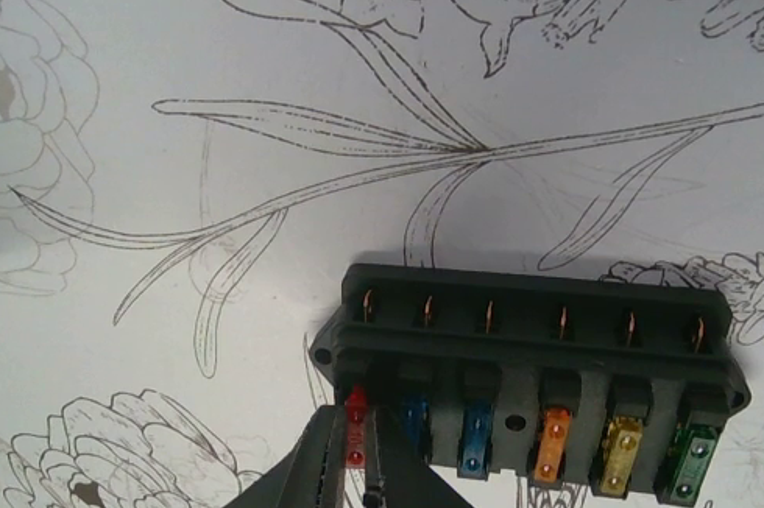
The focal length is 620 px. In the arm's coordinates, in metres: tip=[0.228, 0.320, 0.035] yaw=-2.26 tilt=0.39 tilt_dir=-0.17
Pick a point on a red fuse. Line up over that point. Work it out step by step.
Red fuse: pixel (354, 404)
Going straight down, the gripper lands at: (367, 347)
Gap right in the picture ≈ 0.004 m
Gap up in the picture ≈ 0.005 m, ignoring height (the point only appears below the landing spot because of the viewpoint)
Picture right, in the arm's axes = (cos(yaw), sin(yaw)) = (cos(-2.26), sin(-2.26)) = (-0.636, -0.772)
Picture up, in the arm's axes = (-sin(yaw), cos(yaw)) = (0.772, -0.636)
Move = gap right * picture right + gap up * picture up = 0.004 * (-0.636, -0.772) + 0.005 * (0.772, -0.636) = (0.001, -0.006) m
New position = tip + move = (0.228, 0.320) + (0.001, -0.006) = (0.229, 0.314) m
Distance to move = sqrt(0.001^2 + (-0.006)^2) = 0.006 m
Already lined up (within 0.02 m)? 0.006 < 0.02, so yes
